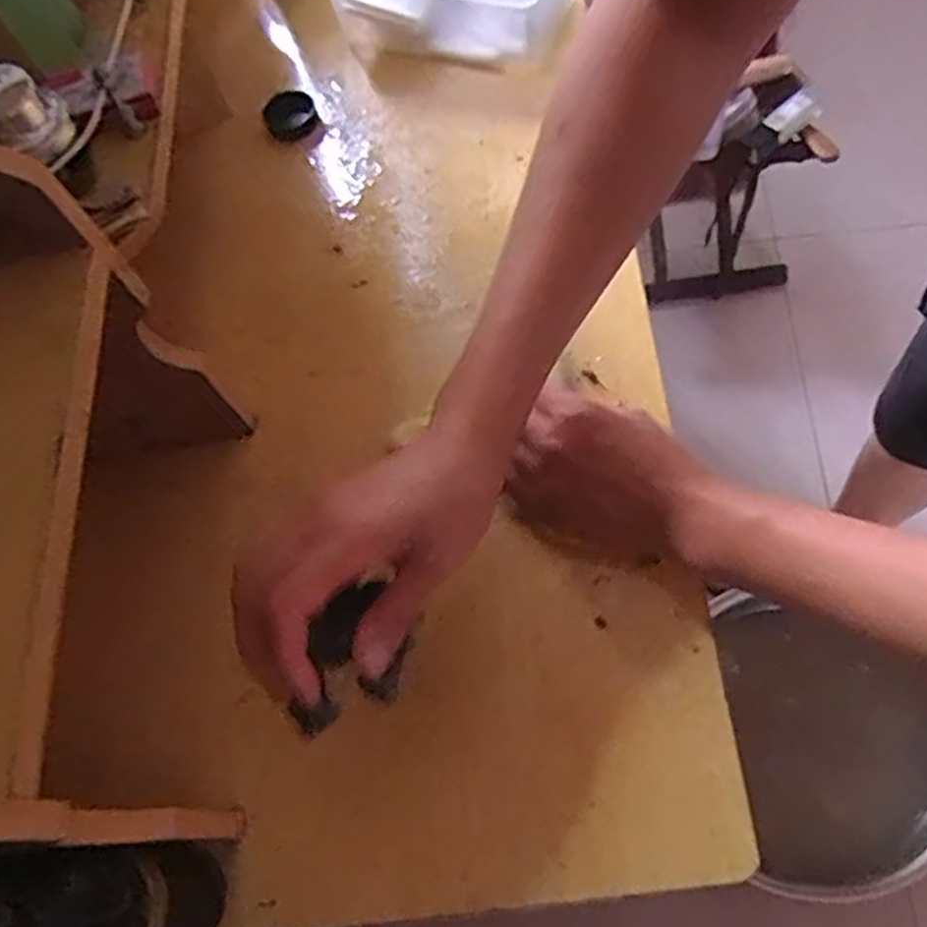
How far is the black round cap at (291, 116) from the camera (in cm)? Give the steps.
Edge pixels: (262, 117), (320, 117)
True size ≈ 4.4 cm
Size in the image = 320 − 262 = 58 px
Focal length ≈ 760 px
Depth = focal length × true size / size in the image = 760 × 4.4 / 58 = 57.7 cm
